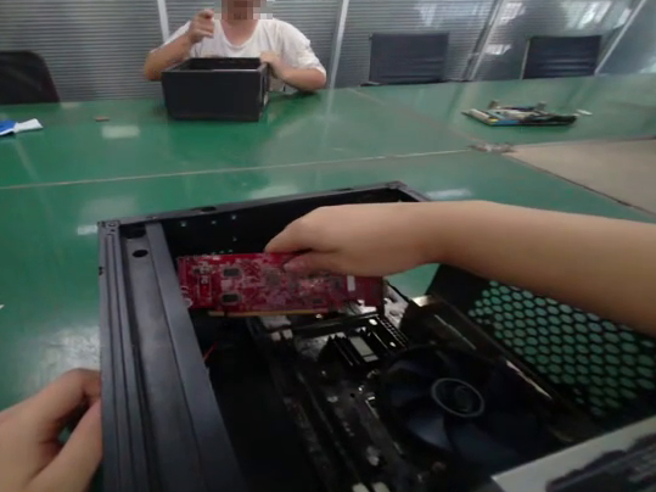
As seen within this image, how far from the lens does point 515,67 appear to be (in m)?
3.658

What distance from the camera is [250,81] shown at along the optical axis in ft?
3.251

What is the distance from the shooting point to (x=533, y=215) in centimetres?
23.8

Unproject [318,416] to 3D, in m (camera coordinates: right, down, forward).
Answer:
(-0.009, 0.169, 0.300)

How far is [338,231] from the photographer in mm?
263

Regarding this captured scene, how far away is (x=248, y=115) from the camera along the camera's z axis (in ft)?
3.411

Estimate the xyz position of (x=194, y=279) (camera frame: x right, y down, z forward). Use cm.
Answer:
(-10.9, 3.7, 29.7)

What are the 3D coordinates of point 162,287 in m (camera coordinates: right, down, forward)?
(-0.099, 0.033, 0.216)

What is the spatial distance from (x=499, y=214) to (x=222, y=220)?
0.664ft

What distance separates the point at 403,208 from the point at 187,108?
960mm

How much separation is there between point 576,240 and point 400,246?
83mm

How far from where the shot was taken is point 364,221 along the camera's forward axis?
261 millimetres

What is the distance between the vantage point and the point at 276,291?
0.316 meters

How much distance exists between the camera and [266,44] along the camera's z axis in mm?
1296

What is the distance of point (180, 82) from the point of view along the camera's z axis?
92.8cm
